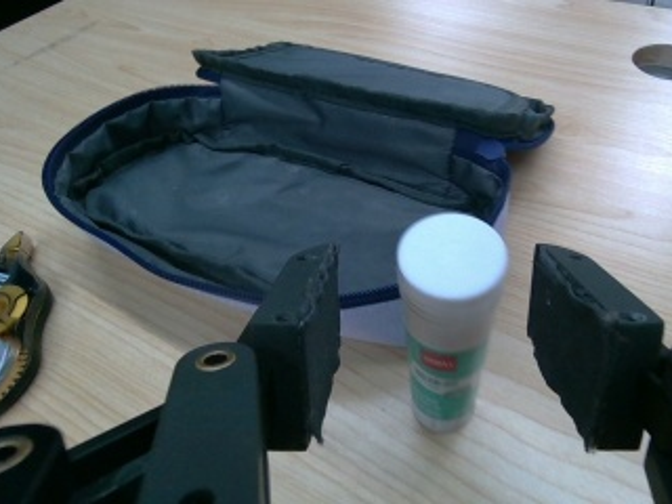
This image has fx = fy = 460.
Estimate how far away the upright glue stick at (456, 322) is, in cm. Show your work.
True span ~ 2.1 cm
Endpoints: (406, 322), (492, 322)
Span in pixels = 492 - 406 = 86 px
Distance = focal length * true span / span in pixels = 460 * 2.1 / 86 = 11.2 cm
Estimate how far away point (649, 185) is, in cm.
24.5
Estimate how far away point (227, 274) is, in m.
0.208
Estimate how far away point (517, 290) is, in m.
0.209
